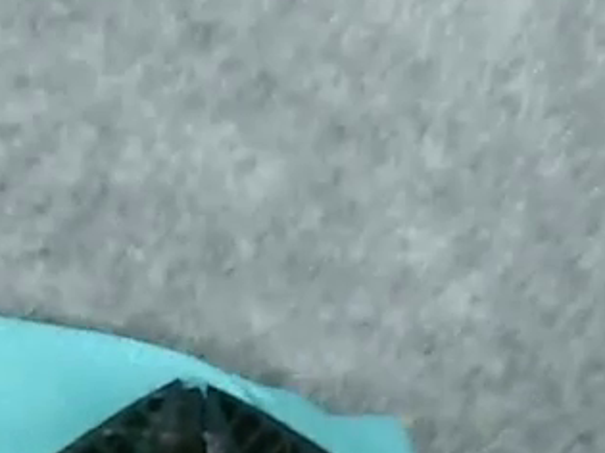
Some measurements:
[INFO] point <333, 382> depth: 128 mm
[INFO] camera range to point <96, 396>: 121 mm
[INFO] viewer distance to point <266, 306>: 125 mm
